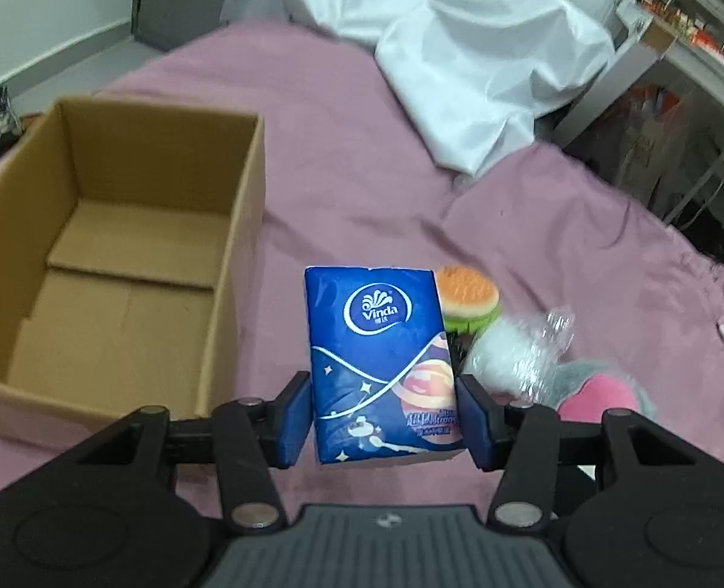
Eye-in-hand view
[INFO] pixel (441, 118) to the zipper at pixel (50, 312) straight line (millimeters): No zipper in view
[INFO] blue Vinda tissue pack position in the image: (386, 363)
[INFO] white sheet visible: Y
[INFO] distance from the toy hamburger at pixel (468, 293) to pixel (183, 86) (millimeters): 347
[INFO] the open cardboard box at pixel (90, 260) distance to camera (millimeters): 262
